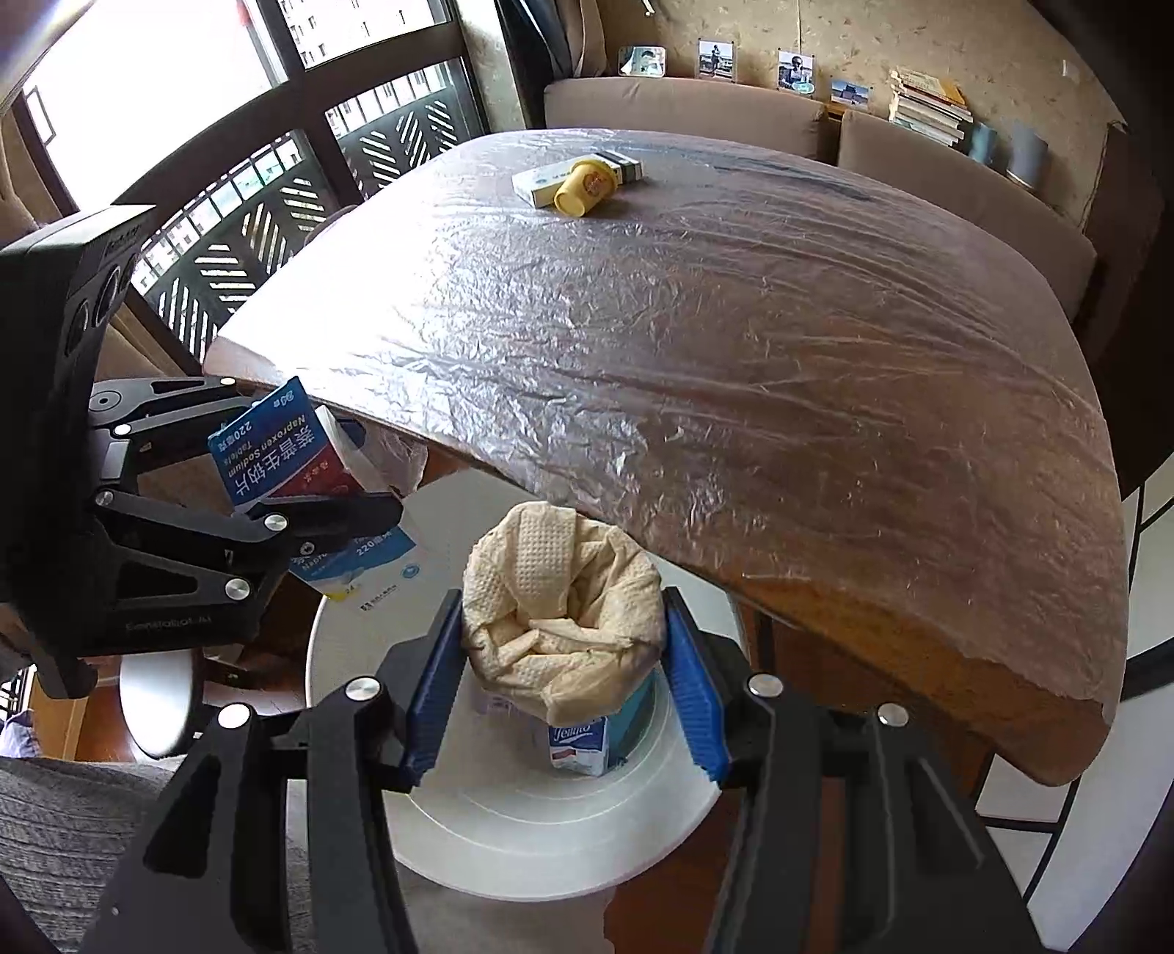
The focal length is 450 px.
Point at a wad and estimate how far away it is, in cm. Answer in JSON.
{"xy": [562, 613], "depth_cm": 10.7}
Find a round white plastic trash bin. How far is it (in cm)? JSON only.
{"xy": [514, 830], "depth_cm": 23.8}
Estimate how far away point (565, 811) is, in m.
0.254
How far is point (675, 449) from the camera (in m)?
0.170
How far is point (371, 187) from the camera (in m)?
1.116
